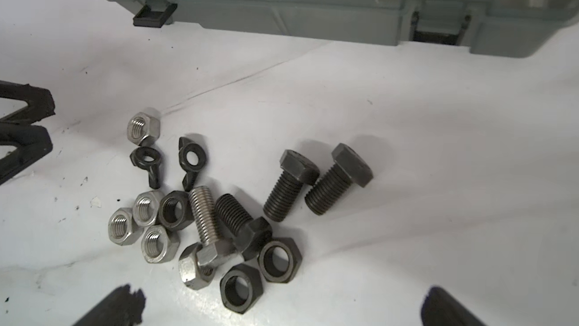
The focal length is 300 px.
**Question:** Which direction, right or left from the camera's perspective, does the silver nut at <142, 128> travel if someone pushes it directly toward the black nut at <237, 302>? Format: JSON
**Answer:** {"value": "right"}

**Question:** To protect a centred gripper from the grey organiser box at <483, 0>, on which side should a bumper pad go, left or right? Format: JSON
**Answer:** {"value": "right"}

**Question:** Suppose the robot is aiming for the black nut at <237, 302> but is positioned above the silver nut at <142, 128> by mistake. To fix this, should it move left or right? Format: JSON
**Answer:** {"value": "right"}

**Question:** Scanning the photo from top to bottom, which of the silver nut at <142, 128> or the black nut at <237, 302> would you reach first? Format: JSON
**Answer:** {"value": "the silver nut"}

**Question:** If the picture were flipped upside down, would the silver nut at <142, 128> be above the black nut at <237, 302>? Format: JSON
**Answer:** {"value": "no"}

